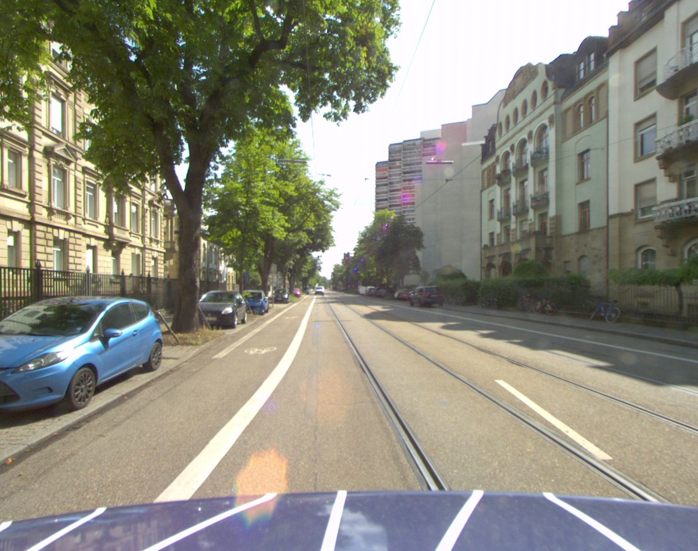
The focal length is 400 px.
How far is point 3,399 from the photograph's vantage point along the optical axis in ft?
14.8

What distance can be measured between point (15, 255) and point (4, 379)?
18.3 m

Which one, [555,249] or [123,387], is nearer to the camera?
[123,387]

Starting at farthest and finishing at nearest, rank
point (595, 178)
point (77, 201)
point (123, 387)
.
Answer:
point (595, 178) → point (77, 201) → point (123, 387)

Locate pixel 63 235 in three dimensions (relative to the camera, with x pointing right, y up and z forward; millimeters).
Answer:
(-15453, 2113, 21550)

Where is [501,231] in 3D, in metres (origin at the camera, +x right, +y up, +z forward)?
(14.66, 4.19, 39.40)

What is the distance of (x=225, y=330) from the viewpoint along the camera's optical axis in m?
15.5

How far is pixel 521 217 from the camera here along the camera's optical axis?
35519 mm

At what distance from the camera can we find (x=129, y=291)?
56.1 feet

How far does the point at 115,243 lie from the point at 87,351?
24.5 m

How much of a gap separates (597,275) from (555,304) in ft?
27.5

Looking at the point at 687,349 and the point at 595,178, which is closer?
the point at 687,349

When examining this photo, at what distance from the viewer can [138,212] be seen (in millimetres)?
31131

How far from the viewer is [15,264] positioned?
60.9 ft

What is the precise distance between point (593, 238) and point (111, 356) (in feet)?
94.8

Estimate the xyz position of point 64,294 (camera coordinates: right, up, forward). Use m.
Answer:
(-9.18, -0.64, 12.75)

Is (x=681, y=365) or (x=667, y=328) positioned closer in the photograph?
(x=681, y=365)

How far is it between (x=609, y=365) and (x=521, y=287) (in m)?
16.8

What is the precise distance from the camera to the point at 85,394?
543 centimetres

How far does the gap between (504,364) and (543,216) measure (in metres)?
27.8

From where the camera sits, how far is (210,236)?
1959 centimetres

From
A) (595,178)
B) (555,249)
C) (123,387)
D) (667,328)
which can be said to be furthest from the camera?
(555,249)

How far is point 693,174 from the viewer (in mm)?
20326
